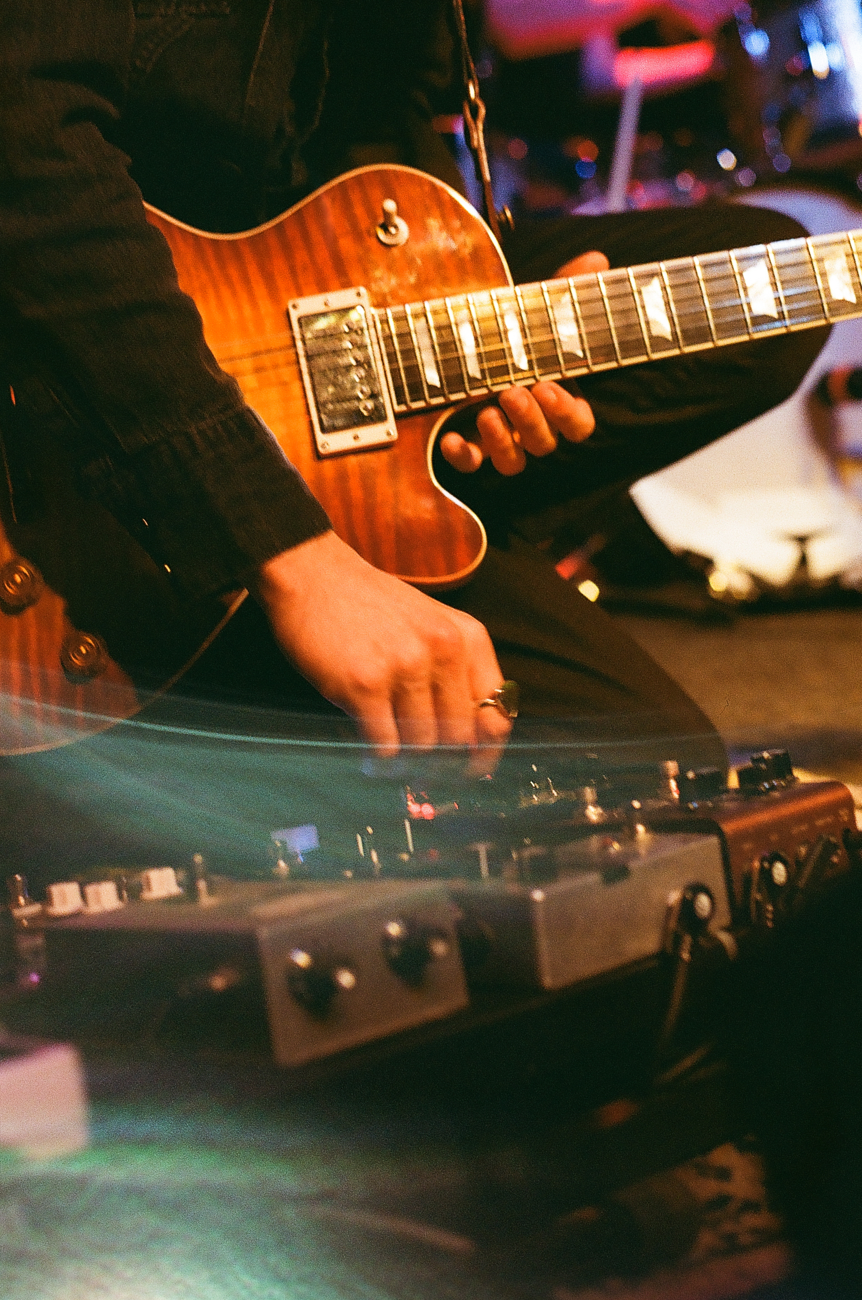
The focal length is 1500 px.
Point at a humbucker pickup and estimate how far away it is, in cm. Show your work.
Location: (342, 371)
Edges: (326, 294), (359, 449)
Span in the image = √((359 − 326)² + (449 − 294)²) = 158 px
Physical span ≈ 8.9 cm
Distance = focal length × physical span / span in the image = 1500 × 8.9 / 158 = 84.5 cm
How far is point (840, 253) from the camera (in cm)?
94.0
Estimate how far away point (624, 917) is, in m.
0.619
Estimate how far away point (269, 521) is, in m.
0.719
